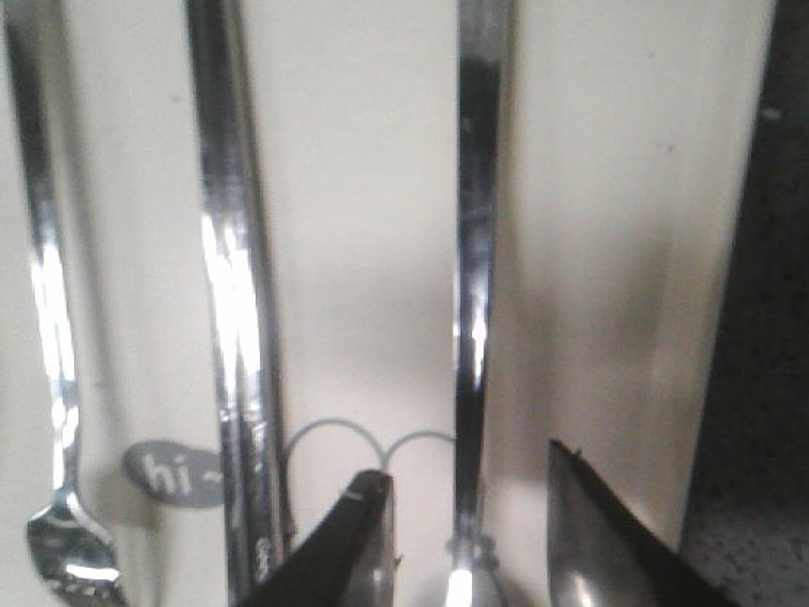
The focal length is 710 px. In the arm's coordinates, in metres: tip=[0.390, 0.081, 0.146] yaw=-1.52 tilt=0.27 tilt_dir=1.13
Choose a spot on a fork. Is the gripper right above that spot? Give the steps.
Fork: pixel (73, 551)
Where the gripper would land: (515, 441)
Error right in the image ≈ -0.103 m
Error up in the image ≈ -0.030 m
Image right, in the arm's axes = (cos(yaw), sin(yaw)) = (cos(-1.52), sin(-1.52)) = (0.051, -0.999)
Image up, in the arm's axes = (-sin(yaw), cos(yaw)) = (0.999, 0.051)
Move = error right × image right + error up × image up = -0.103 × (0.051, -0.999) + (-0.030) × (0.999, 0.051) = (-0.035, 0.101) m
Goal = tip + move = (0.390, 0.081) + (-0.035, 0.101) = (0.355, 0.182) m
Length of the move = √((-0.035)² + 0.101²) = 0.107 m
Lined up (within 0.02 m)? 0.107 ≥ 0.02, so no
